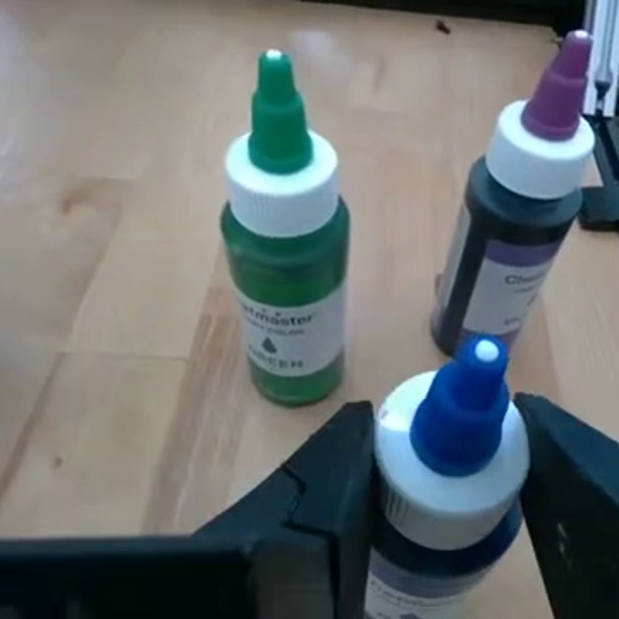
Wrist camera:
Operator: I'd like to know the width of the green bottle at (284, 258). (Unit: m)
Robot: 0.034 metres
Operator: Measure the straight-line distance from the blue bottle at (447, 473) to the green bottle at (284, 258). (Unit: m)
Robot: 0.080 metres
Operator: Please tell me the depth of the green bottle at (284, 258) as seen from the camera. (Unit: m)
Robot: 0.145 metres
